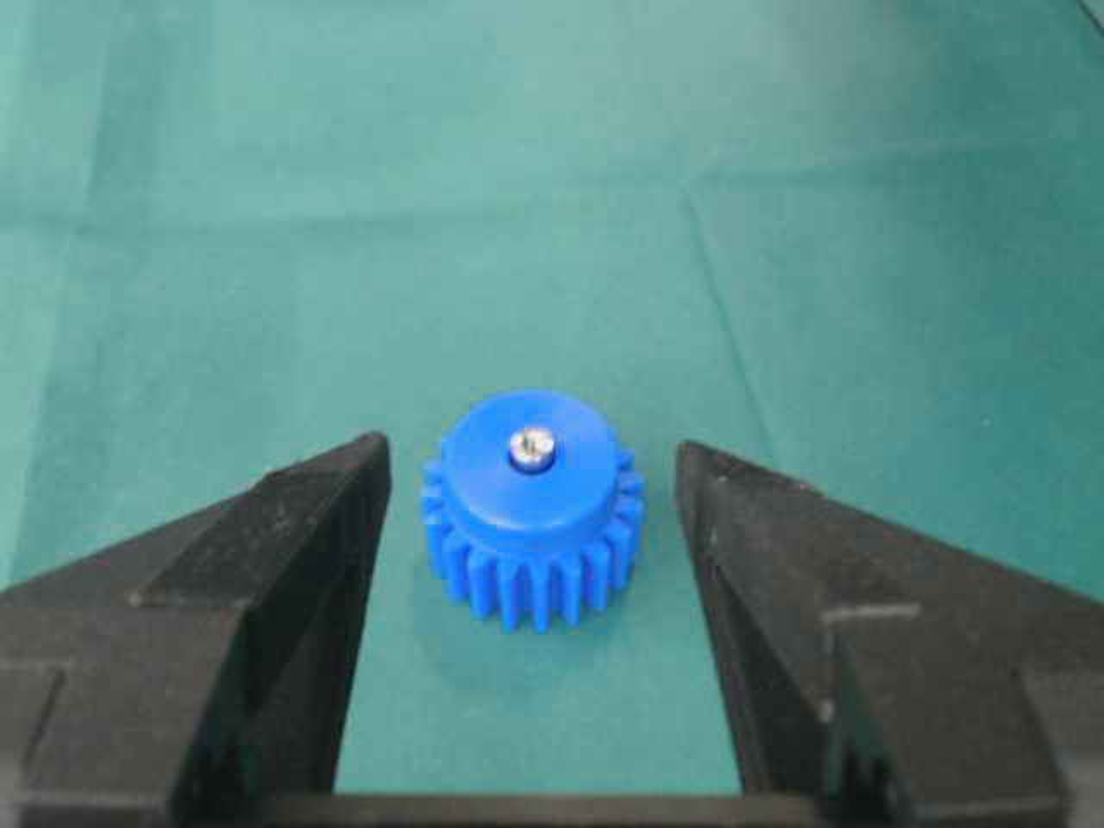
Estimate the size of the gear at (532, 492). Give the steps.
Actual size ≈ 7.0 cm
Opposite edges: (532, 390), (532, 627)
Size in the image = 627 − 390 = 237 px
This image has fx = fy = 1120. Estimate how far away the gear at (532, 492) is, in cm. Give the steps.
Depth = focal length × actual size / size in the image = 1120 × 7.0 / 237 = 33.1 cm
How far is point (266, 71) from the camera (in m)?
0.501
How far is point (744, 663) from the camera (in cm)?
13.6
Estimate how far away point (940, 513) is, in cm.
35.4
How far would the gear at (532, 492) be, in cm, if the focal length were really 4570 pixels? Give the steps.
Depth = focal length × actual size / size in the image = 4570 × 7.0 / 237 = 135.0 cm
